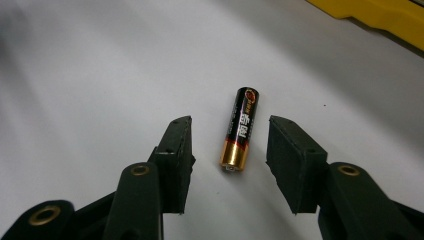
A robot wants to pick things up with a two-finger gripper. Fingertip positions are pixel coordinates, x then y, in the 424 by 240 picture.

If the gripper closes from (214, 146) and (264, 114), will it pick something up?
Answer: No

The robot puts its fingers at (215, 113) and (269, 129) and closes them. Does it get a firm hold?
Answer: Yes

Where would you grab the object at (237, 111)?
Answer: [[210, 123], [271, 137]]

